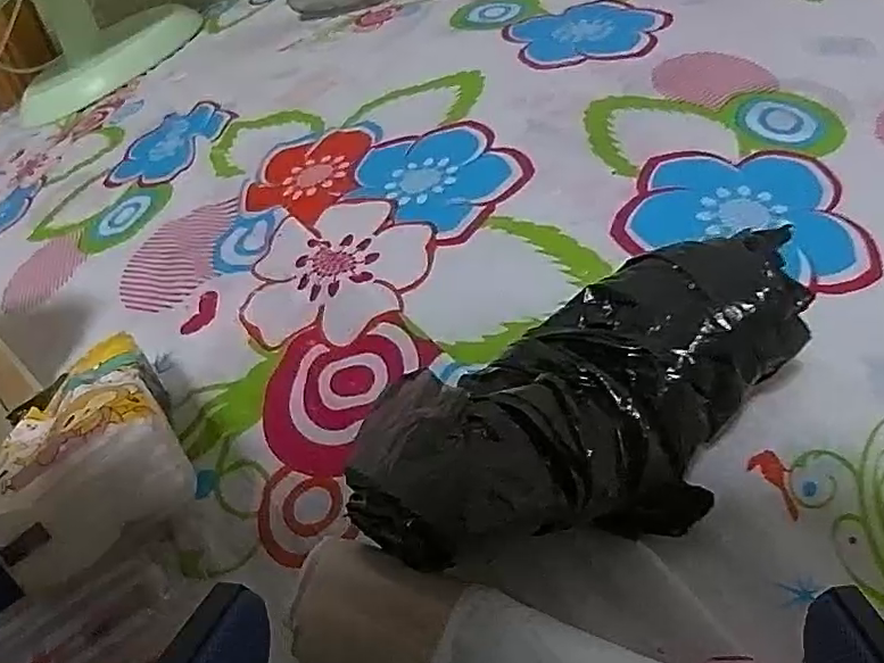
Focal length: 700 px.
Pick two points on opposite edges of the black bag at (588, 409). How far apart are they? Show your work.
Real size ≈ 4.8 cm
Endpoints: (543, 322), (652, 532)
Apparent size = √((652 - 543)² + (532 - 322)²) = 237 px
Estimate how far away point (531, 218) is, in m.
0.215
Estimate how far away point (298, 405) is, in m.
0.180
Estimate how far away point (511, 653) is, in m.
0.113
